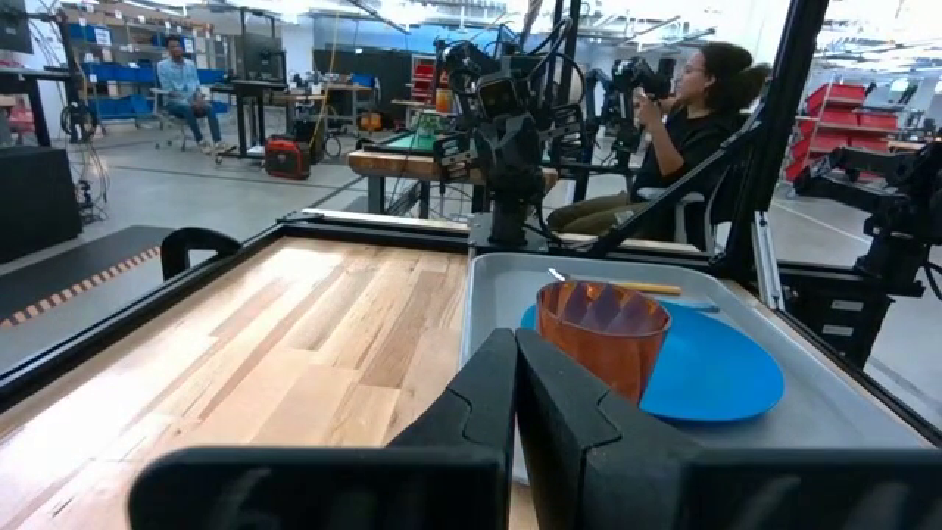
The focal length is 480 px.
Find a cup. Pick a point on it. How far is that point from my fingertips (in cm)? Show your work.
Where the fingertips would meet: pixel (518, 352), depth ≈ 11.0 cm
Cup: pixel (629, 318), depth ≈ 34.5 cm
Forward = object depth − fingertip depth = 34.5 − 11.0 = 23.5 cm
Right of the fingertips ≈ 10.2 cm
Down from the fingertips ≈ 1.7 cm
Straight-line distance = √(forward² + right² + down²) = √(23.5² + 10.2² + 1.7²) = 25.7 cm
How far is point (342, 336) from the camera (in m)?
0.498
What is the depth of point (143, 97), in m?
4.792
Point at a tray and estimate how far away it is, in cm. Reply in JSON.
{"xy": [826, 414], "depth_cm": 41.7}
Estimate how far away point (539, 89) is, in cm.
63.6
